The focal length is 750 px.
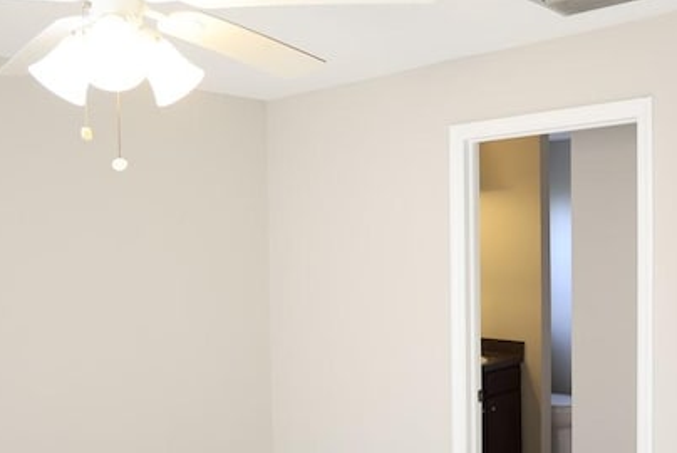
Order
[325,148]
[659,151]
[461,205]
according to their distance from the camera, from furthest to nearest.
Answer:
[325,148]
[461,205]
[659,151]

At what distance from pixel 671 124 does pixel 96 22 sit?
1938mm

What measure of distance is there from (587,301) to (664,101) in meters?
1.51

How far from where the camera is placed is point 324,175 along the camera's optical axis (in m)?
3.90

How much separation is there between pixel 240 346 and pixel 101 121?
135 centimetres

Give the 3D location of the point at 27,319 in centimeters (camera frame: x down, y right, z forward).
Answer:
(40, -132, 328)

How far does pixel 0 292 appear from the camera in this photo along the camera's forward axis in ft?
10.5

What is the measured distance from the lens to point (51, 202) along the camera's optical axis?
3.38 m

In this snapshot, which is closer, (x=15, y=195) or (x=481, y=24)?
(x=481, y=24)

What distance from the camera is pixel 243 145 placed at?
411 centimetres

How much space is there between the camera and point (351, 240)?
12.3ft

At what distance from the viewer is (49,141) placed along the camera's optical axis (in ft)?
11.1

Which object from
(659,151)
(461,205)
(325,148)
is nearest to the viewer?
(659,151)

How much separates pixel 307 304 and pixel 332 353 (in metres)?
0.31

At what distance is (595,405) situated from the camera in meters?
3.80

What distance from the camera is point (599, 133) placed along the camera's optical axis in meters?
3.80

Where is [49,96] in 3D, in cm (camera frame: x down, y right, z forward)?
(-55, -124, 337)

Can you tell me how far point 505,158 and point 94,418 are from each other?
3030mm

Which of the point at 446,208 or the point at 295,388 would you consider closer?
the point at 446,208

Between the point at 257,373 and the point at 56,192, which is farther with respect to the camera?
the point at 257,373

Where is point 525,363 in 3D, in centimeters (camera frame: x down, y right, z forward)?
(91, 124, 487)

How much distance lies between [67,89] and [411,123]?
2.00 meters

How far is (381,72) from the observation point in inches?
139
